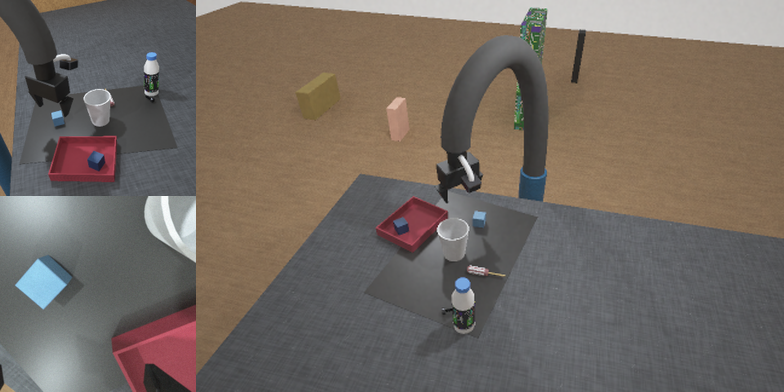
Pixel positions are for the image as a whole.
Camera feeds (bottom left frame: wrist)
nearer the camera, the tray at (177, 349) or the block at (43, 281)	The block
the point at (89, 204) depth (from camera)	17.1 cm
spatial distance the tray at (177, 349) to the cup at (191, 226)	12.9 cm
